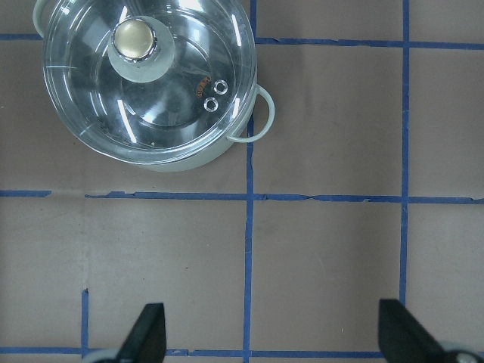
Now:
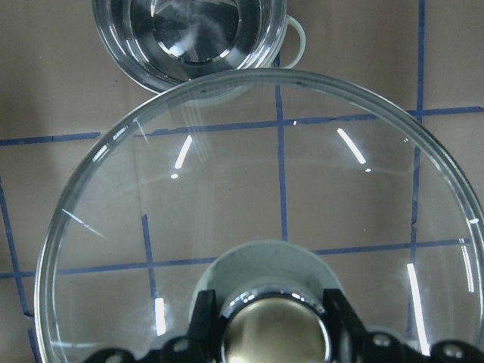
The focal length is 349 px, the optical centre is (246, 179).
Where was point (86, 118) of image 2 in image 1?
[39, 174]
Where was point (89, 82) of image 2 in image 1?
[49, 137]
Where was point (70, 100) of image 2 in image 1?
[25, 154]
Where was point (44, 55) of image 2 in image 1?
[6, 106]
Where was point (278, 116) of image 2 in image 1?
[248, 189]
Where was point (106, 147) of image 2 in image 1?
moved
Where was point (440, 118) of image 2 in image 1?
[428, 207]
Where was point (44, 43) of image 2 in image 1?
[9, 94]
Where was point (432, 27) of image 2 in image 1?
[418, 111]
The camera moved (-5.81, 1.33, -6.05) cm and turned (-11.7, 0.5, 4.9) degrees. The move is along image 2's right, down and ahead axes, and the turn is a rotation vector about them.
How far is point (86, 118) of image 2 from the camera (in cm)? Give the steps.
Match in image 1: (39, 174)
Lens distortion: small
Without the rotation = (39, 174) rotated by (11.7, -0.5, -4.9) degrees = (28, 120)
Shift in x = 28 − 86 = -58 px
Pixels from centre = 28 − 246 = -218 px
Depth = (focal length × move right − pixels from centre × move ahead) ÷ shift = (349 × (-5.81) − (-218) × (-6.05)) ÷ (-58) = (-2027.69 − 1318.9) ÷ (-58) = -3346.59 ÷ (-58) = 57.7 cm
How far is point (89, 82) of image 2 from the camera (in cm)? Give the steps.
Match in image 1: (49, 137)
Lens distortion: small
Without the rotation = (49, 137) rotated by (11.7, -0.5, -4.9) degrees = (30, 80)
Shift in x = 30 − 89 = -59 px
Pixels from centre = 30 − 246 = -216 px
Depth = (focal length × move right − pixels from centre × move ahead) ÷ shift = (349 × (-5.81) − (-216) × (-6.05)) ÷ (-59) = (-2027.69 − 1306.8) ÷ (-59) = -3334.49 ÷ (-59) = 56.5 cm
